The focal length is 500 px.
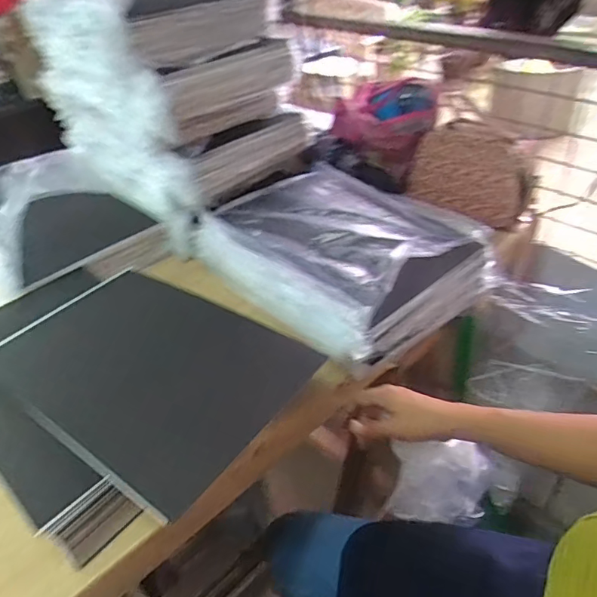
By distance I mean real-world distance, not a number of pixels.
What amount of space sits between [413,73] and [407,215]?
17.66 inches

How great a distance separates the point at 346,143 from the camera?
41.38 inches

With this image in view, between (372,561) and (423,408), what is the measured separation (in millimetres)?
242

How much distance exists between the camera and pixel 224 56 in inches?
32.69

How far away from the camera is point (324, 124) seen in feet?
4.077

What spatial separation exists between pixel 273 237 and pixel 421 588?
526 mm

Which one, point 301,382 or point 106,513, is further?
point 301,382

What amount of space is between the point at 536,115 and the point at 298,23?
643 mm

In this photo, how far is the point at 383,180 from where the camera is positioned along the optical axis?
1.040 metres

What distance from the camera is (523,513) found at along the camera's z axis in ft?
4.643

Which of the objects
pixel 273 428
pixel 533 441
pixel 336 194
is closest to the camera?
pixel 533 441

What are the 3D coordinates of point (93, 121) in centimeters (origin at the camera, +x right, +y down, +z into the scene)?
(-40.1, -34.5, 97.3)

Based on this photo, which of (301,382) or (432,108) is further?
(432,108)

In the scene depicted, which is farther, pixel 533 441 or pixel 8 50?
pixel 8 50

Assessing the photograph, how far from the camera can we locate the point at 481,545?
2.042 ft

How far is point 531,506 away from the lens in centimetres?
140.6

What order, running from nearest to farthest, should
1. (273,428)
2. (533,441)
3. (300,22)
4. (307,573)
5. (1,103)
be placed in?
(533,441)
(273,428)
(307,573)
(300,22)
(1,103)

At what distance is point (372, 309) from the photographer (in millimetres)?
631

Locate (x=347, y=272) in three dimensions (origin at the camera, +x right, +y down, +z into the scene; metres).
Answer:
(0.067, -0.036, 0.679)

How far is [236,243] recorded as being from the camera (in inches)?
31.14

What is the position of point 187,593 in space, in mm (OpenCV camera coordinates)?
(-270, 717, 1206)

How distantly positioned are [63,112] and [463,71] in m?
0.835

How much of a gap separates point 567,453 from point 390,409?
187 mm
